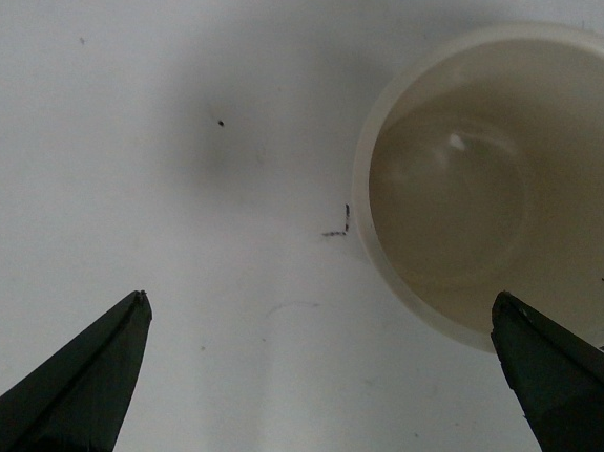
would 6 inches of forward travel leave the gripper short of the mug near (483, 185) no
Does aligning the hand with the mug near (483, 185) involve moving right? yes
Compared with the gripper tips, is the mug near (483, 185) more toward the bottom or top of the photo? top
